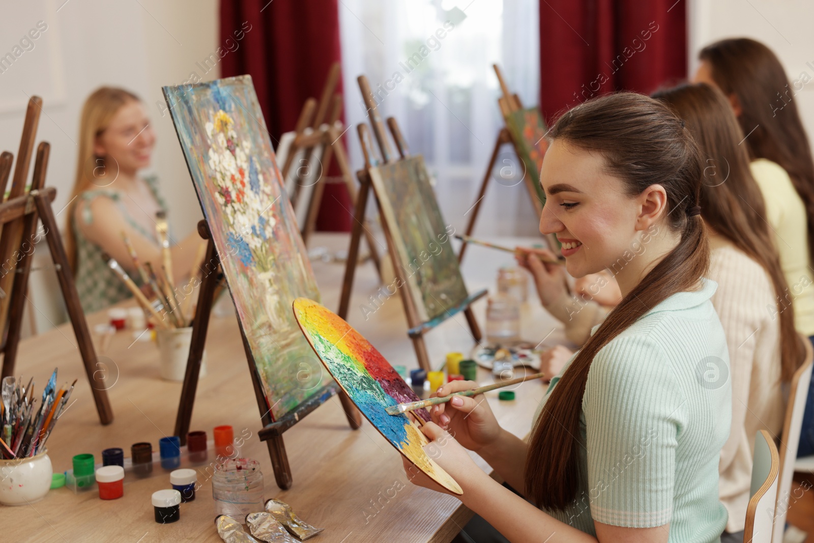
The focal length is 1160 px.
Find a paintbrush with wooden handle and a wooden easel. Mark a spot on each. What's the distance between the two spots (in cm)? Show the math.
Paintbrush with wooden handle: at (449, 397), depth ≈ 156.0 cm
Wooden easel: at (386, 227), depth ≈ 219.2 cm
Offset across the image ≈ 27.0 cm
Depth offset = 219.2 - 156.0 = 63.2 cm
Straight-line distance = sqrt(offset across the image^2 + depth offset^2) = sqrt(27.0^2 + 63.2^2) = 68.7 cm
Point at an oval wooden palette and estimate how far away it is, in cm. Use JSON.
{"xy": [368, 382], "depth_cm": 152.6}
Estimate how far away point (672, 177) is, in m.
1.50
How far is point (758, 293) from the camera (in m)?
1.96
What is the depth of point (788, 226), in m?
2.41
